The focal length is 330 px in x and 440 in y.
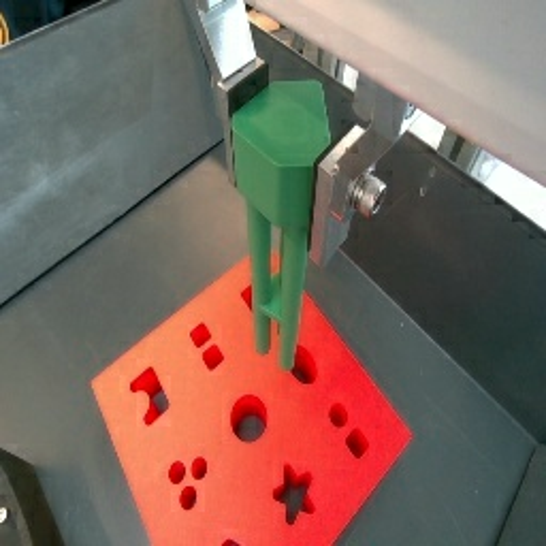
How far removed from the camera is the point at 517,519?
31.6 centimetres

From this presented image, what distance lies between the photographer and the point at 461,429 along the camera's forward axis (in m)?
0.37

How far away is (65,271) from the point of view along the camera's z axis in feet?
1.47

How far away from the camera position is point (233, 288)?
0.38 metres

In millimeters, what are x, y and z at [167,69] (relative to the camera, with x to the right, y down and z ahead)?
(-155, -239, 516)

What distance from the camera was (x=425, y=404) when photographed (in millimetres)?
378

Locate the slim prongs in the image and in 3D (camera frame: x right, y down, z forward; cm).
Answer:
(271, 310), at (0.3, 1.7, 20.0)

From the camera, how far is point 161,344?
0.35 meters

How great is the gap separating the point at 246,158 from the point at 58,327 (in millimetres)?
391

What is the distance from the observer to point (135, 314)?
1.386 ft

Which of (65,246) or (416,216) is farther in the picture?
(65,246)

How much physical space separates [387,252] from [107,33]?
1.473 feet

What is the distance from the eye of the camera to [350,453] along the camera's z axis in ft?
1.01

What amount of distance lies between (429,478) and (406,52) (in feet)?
1.21

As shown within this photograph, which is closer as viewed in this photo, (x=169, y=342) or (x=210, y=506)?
(x=210, y=506)

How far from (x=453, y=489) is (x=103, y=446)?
1.210 feet

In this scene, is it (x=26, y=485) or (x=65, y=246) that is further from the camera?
(x=65, y=246)

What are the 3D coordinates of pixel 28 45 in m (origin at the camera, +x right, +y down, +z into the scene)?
(-0.306, -0.219, 0.424)
